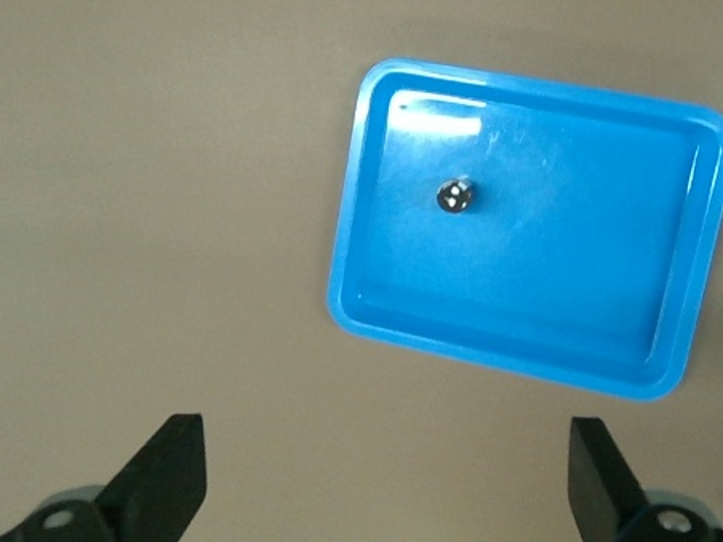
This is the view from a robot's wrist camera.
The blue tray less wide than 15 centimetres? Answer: no
